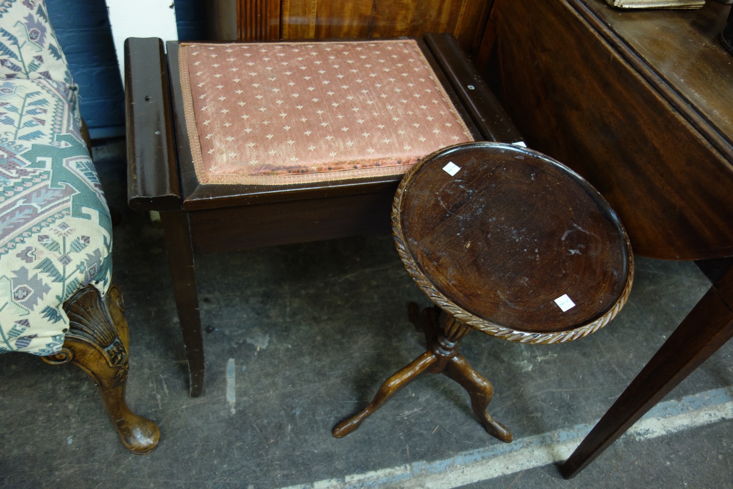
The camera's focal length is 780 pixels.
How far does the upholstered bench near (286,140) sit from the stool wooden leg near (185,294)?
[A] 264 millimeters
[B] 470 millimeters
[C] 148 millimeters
[A] 264 millimeters
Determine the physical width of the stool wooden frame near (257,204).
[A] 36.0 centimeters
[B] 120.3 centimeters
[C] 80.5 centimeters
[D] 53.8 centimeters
[D] 53.8 centimeters
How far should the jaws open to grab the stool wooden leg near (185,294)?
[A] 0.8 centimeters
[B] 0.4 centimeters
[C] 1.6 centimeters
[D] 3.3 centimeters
[D] 3.3 centimeters
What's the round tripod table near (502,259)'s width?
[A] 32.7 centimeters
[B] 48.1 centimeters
[A] 32.7 centimeters
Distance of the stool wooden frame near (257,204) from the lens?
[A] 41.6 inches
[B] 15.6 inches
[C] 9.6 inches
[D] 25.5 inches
[A] 41.6 inches
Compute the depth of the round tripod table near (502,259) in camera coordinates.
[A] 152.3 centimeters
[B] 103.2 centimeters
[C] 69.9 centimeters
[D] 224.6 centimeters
[B] 103.2 centimeters
